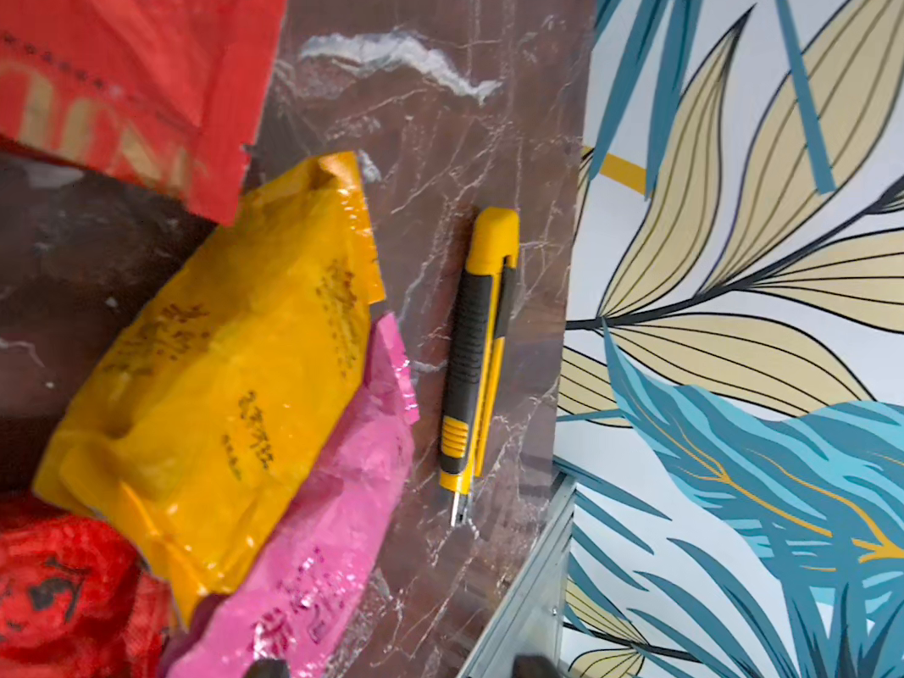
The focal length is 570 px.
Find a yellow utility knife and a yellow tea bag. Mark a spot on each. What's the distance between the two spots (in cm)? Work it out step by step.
Yellow utility knife: at (488, 284), depth ≈ 26.6 cm
Yellow tea bag: at (194, 429), depth ≈ 11.3 cm
Gap in the image plane ≈ 9.4 cm
Depth gap = 26.6 - 11.3 = 15.3 cm
Distance = √(gap in the image plane² + depth gap²) = √(9.4² + 15.3²) = 18.0 cm
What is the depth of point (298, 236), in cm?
13.9
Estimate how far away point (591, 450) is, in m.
0.55
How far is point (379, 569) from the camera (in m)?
0.28
